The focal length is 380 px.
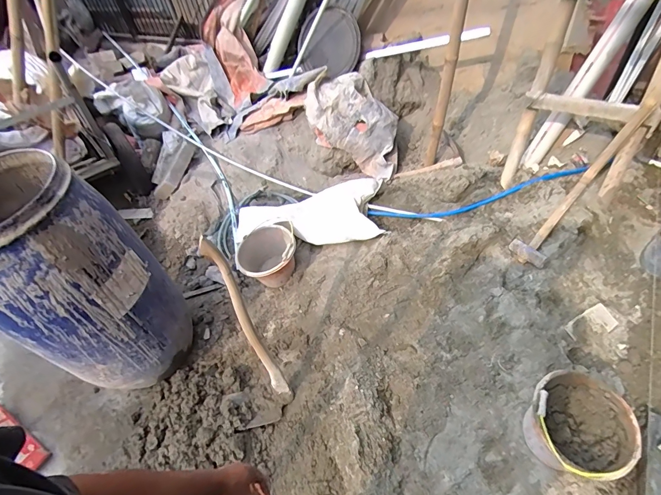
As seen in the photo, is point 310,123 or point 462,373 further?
point 310,123

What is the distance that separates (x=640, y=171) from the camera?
2.005 meters

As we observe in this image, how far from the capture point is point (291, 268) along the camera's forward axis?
1818 millimetres

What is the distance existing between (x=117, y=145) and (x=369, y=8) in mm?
1733

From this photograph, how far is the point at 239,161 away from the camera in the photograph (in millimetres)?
2307

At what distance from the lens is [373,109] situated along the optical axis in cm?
210.2

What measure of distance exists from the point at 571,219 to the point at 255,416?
4.914ft

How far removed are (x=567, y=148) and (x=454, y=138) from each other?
2.039 feet

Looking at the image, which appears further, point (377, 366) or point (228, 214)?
point (228, 214)

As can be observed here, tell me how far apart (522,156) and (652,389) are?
3.831ft

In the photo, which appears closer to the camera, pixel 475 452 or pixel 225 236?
pixel 475 452

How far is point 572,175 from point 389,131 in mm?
963

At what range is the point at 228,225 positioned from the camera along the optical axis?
2.097 metres

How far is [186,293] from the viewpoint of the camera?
78.44 inches

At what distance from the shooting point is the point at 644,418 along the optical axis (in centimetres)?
122.2

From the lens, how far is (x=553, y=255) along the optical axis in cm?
158.7

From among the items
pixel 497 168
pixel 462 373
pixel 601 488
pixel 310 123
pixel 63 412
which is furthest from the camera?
pixel 310 123

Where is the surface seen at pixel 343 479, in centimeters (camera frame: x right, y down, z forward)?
(4.1, 75.1, 122.0)

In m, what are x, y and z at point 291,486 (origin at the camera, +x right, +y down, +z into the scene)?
(-0.135, 0.821, 1.297)

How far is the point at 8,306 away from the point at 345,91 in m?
1.764

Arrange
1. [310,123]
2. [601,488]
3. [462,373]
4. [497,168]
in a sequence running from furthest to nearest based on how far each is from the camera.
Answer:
1. [310,123]
2. [497,168]
3. [462,373]
4. [601,488]

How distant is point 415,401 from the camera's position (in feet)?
4.473

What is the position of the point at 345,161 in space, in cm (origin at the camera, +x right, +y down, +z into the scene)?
(9.1, -51.8, 227.3)
